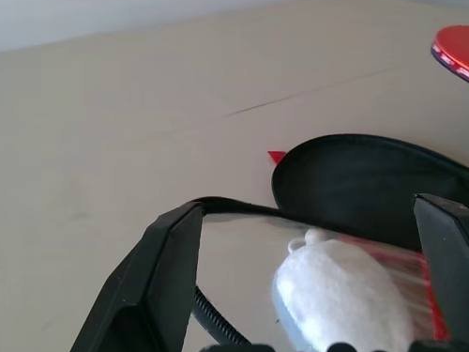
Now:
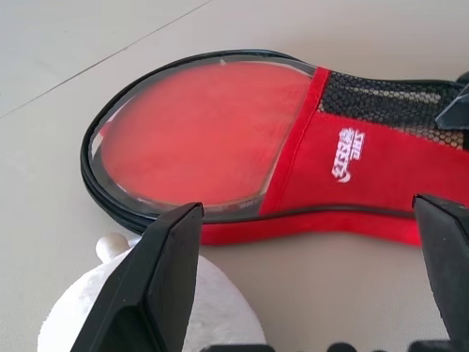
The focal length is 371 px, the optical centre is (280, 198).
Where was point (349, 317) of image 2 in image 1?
out of view
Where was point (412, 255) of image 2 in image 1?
out of view
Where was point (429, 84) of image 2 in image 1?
out of view
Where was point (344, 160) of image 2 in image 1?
out of view
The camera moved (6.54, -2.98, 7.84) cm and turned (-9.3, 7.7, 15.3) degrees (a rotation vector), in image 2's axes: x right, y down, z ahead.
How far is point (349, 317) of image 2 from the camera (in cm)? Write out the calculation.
In image 1: out of view, so can't triangulate
Depth by eye ≈ 18.4 cm
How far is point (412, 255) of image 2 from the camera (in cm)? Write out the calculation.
In image 1: out of view, so can't triangulate
Depth by eye ≈ 20.2 cm
